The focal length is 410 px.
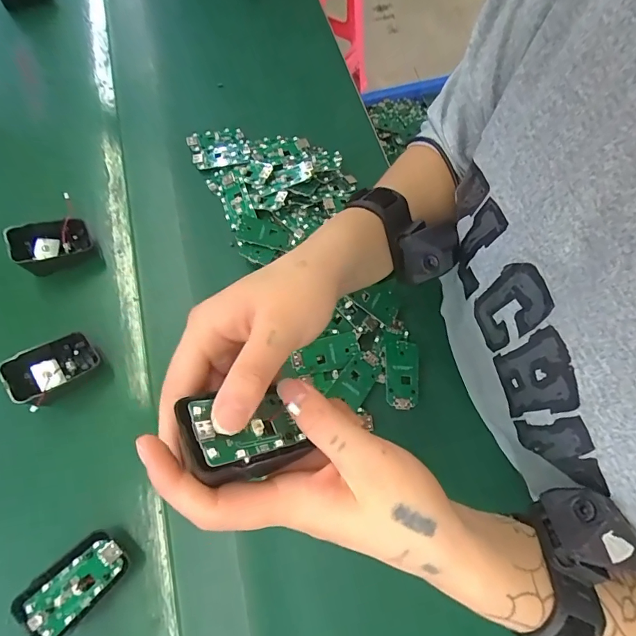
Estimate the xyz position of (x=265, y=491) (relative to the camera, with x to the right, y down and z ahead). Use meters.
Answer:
(-0.024, 0.079, 0.188)

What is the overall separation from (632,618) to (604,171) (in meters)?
0.233

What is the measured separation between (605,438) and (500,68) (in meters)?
0.224

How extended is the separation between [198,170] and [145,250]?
0.384 feet

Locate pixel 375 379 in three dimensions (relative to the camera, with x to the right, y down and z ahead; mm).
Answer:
(54, 57, 381)

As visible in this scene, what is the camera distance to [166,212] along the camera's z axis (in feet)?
1.394

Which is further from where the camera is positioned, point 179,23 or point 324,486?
point 179,23

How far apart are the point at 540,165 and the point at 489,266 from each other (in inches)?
2.59

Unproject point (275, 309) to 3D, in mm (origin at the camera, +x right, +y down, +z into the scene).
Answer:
(-22, -4, 211)

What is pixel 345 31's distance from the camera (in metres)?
1.327

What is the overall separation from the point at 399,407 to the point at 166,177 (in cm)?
33.9

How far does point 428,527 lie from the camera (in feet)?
0.603

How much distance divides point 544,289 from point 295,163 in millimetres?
315

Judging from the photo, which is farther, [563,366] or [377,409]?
[377,409]

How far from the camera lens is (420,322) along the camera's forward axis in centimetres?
40.3

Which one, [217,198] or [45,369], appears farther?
[217,198]

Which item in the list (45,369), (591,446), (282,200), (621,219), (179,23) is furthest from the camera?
(179,23)

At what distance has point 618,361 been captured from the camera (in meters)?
0.191

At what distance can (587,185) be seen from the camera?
188 millimetres

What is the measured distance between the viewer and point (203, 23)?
0.609 meters

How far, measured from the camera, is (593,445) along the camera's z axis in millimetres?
208

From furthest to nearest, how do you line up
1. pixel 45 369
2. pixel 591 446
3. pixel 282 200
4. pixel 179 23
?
pixel 179 23 → pixel 282 200 → pixel 45 369 → pixel 591 446

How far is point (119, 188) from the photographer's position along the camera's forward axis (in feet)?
1.520
